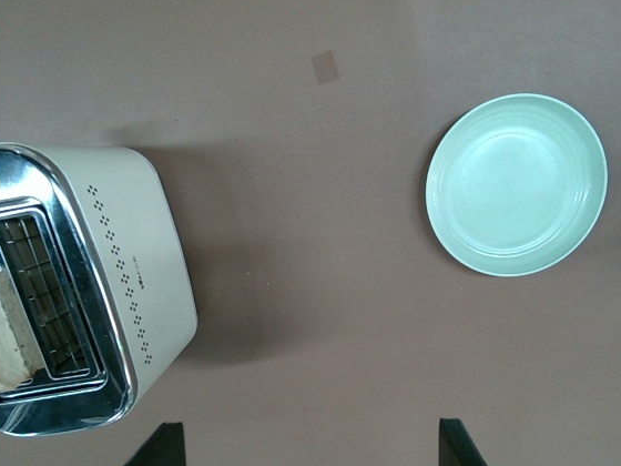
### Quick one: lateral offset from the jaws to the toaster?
Left by 193 mm

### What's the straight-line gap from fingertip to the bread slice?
316 mm

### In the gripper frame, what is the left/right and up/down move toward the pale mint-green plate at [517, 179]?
Right by 209 mm / up by 134 mm

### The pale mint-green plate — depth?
486 mm

